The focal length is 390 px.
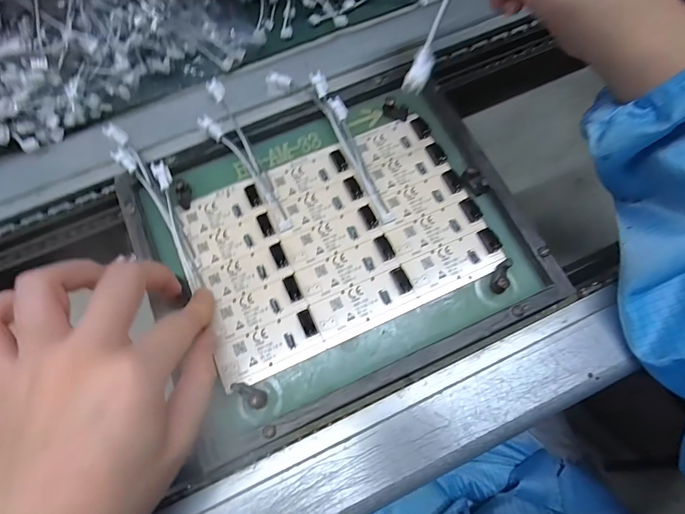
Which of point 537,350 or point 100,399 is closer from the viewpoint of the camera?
point 100,399

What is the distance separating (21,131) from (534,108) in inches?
16.97

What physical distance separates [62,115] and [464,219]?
28.8 cm

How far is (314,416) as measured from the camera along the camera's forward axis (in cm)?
22.0

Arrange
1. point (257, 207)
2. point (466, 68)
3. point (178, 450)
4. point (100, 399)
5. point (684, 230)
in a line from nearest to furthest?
point (100, 399), point (178, 450), point (684, 230), point (257, 207), point (466, 68)

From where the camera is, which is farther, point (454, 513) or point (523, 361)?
point (454, 513)

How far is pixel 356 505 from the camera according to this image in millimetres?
204

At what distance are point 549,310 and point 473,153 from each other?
116 mm

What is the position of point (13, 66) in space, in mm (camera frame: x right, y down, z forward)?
(-212, -123, 250)

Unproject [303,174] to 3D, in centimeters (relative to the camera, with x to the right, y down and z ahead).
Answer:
(-2.8, -5.8, 27.6)

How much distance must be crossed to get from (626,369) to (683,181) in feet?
0.35

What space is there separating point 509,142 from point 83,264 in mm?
389

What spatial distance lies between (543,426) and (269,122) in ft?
1.41

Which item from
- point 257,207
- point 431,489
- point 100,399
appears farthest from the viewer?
point 431,489

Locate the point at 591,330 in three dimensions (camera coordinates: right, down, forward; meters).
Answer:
(0.148, 0.044, 0.231)

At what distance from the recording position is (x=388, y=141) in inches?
11.20

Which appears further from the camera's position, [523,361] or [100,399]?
[523,361]

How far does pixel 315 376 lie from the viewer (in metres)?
0.23

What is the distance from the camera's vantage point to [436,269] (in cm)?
25.4

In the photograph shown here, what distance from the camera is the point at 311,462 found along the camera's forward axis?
21.1 cm

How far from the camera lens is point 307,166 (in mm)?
279

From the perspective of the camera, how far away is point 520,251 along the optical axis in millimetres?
255

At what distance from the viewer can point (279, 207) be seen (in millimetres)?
266
